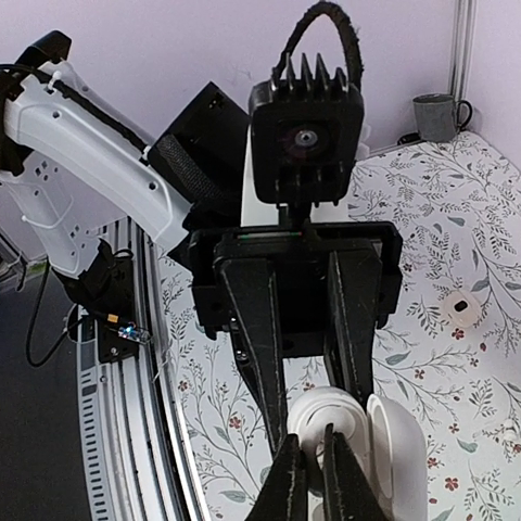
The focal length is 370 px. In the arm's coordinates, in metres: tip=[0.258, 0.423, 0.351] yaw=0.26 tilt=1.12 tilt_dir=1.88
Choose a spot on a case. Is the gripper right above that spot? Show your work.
Case: pixel (337, 410)
Going straight down, the gripper lands at: (315, 447)
Gap right in the image: about 0.006 m
Gap up in the image: about 0.011 m
Image right, in the arm's axes = (cos(yaw), sin(yaw)) = (cos(0.26), sin(0.26)) = (0.966, 0.257)
Image up, in the arm's axes = (-sin(yaw), cos(yaw)) = (-0.257, 0.966)
Move = gap right * image right + gap up * image up = 0.006 * (0.966, 0.257) + 0.011 * (-0.257, 0.966) = (0.003, 0.012) m
Target = tip + move = (0.258, 0.423) + (0.003, 0.012) = (0.261, 0.435) m
Distance to move = sqrt(0.003^2 + 0.012^2) = 0.012 m
Lined up (within 0.02 m)? 0.012 < 0.02, so yes
